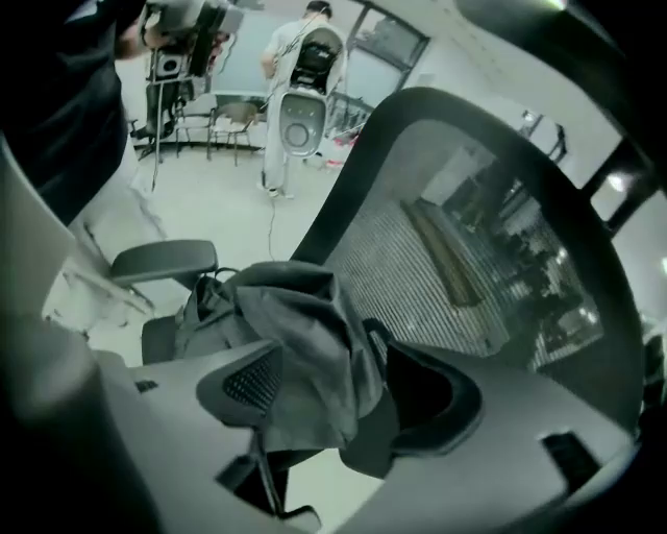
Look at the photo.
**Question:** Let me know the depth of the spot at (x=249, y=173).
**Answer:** 151.0 cm.

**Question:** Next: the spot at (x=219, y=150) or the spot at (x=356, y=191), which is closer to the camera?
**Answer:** The spot at (x=356, y=191).

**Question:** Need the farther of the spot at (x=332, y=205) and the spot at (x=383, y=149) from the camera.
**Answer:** The spot at (x=332, y=205).

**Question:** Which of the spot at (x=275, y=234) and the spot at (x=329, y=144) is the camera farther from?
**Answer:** The spot at (x=329, y=144).

